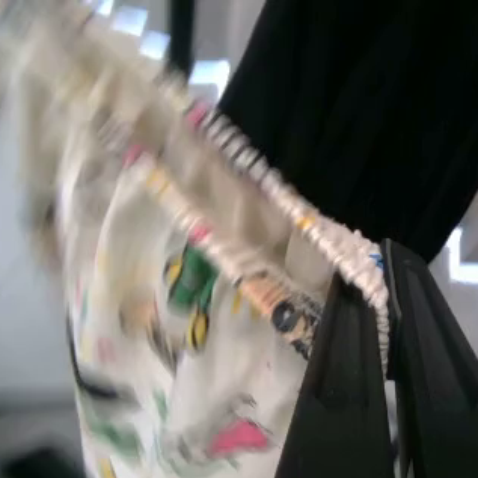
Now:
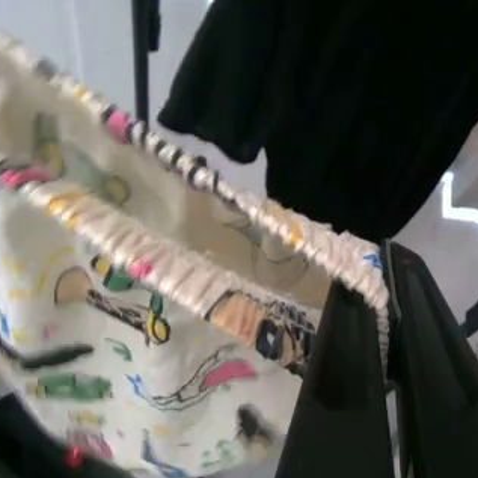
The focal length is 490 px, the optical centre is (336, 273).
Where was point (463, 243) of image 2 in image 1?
[473, 303]
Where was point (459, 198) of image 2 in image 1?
[469, 257]
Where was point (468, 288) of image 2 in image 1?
out of view
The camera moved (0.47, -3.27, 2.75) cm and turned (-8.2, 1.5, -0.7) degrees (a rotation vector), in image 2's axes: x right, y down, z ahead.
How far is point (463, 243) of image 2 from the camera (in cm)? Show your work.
Same point in image 1: (473, 303)
Lens distortion: small
Without the rotation = (473, 303) rotated by (8.2, -1.5, 0.7) degrees = (459, 234)
Disparity in y = 234 - 243 = -9 px, too small to triangulate
Depth by eye ≈ 140.7 cm
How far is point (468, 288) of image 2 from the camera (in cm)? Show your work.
Same point in image 1: out of view, so can't triangulate
Depth by eye ≈ 133.3 cm
